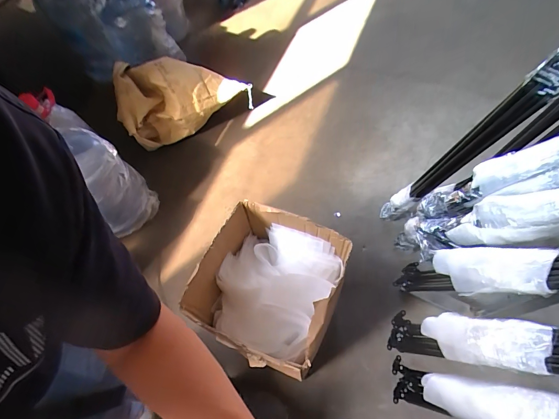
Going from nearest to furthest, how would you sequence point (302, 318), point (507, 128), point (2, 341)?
point (2, 341) < point (507, 128) < point (302, 318)

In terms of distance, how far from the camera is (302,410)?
3.463ft

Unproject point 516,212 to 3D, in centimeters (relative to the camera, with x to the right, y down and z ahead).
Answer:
(33.5, 0.4, 46.9)

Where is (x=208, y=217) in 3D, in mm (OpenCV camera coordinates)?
(-309, 36, 1432)

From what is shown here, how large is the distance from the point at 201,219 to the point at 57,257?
1.20 m

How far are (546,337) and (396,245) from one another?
35.71 inches

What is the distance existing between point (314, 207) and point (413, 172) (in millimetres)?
410

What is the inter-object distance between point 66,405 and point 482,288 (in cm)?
57.2

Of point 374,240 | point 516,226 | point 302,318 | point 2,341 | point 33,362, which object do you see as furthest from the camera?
point 374,240

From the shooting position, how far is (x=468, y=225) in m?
0.55

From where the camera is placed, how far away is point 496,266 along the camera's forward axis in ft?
1.48

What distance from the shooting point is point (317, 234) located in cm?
80.0

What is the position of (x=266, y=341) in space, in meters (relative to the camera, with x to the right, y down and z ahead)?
(-0.035, 0.359, 0.899)

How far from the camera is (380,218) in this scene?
1.34 metres

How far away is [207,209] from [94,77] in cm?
91.8

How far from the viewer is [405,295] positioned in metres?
1.22

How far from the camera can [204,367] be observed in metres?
0.30

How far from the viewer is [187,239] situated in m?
1.47

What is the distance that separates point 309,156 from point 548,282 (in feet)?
3.80

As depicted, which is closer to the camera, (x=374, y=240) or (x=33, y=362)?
(x=33, y=362)

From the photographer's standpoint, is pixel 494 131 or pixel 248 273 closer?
pixel 494 131

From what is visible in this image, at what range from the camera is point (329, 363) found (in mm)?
1107
